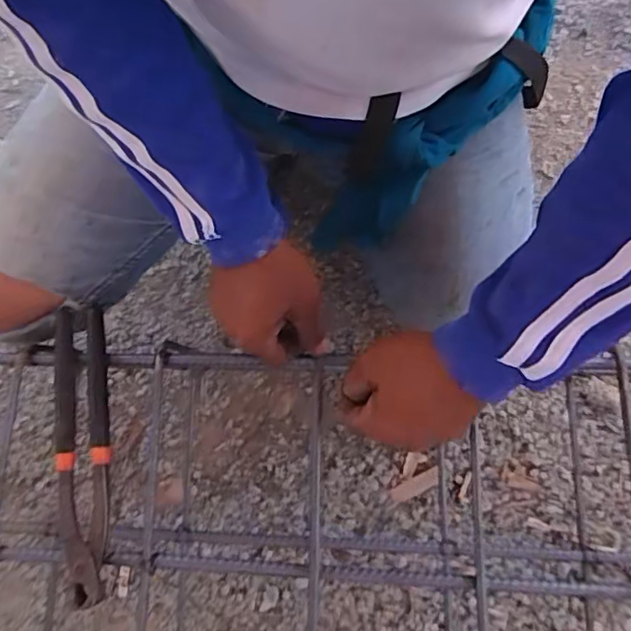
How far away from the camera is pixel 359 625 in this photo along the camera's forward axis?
2.341 ft

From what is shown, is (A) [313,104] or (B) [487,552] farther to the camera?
(B) [487,552]

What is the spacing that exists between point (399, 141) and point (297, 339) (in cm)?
18.1

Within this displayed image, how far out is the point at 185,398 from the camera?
0.741 meters

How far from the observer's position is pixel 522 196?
53.0 centimetres

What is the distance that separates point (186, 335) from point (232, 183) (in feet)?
1.294

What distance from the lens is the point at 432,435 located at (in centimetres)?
40.2

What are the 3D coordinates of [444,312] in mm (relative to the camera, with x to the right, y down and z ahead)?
(130, -7, 585)

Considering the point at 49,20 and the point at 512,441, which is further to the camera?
the point at 512,441

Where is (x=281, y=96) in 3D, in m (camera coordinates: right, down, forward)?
(-0.026, -0.170, 0.418)

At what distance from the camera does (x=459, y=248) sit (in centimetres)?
52.6

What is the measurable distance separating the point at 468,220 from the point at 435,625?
0.478 m

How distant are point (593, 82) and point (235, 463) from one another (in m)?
0.688

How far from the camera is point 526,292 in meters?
0.339

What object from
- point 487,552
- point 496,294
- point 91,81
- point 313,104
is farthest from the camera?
point 487,552

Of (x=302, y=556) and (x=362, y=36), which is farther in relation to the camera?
(x=302, y=556)

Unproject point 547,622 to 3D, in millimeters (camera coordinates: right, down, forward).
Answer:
(263, 342, 710)

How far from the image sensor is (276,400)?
731 mm

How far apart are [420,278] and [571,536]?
1.205 ft

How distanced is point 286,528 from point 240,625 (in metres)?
0.120

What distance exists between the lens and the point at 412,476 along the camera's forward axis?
2.374 feet

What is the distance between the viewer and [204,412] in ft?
2.394

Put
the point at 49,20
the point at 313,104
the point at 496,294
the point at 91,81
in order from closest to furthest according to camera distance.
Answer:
1. the point at 49,20
2. the point at 91,81
3. the point at 496,294
4. the point at 313,104
